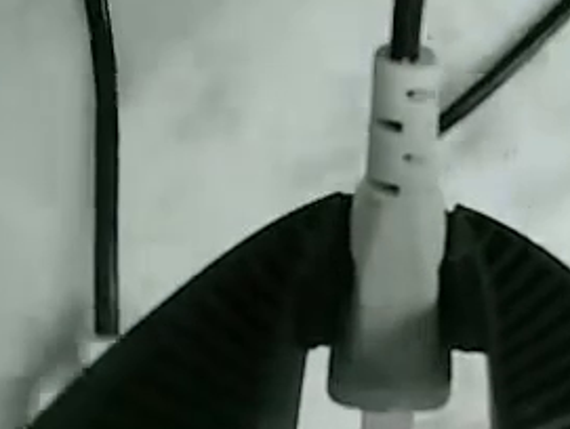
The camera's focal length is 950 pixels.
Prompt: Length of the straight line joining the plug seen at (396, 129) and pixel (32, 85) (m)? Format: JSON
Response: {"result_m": 0.139}

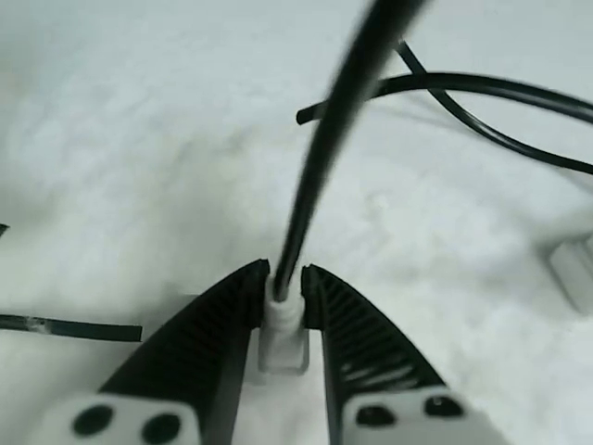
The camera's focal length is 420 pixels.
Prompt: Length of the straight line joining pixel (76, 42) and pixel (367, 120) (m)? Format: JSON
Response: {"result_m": 0.147}

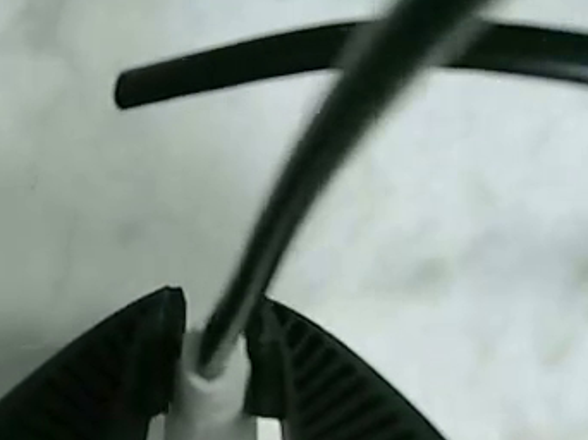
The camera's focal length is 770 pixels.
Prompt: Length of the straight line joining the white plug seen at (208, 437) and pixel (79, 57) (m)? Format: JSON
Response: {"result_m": 0.078}

